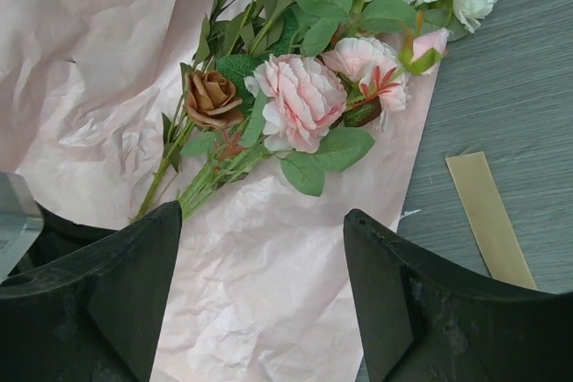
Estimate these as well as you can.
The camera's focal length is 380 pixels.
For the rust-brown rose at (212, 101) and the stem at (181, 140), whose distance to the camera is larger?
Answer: the stem
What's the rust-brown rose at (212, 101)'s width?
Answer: 3.9 cm
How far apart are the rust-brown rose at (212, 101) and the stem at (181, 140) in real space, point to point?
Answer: 10.9 cm
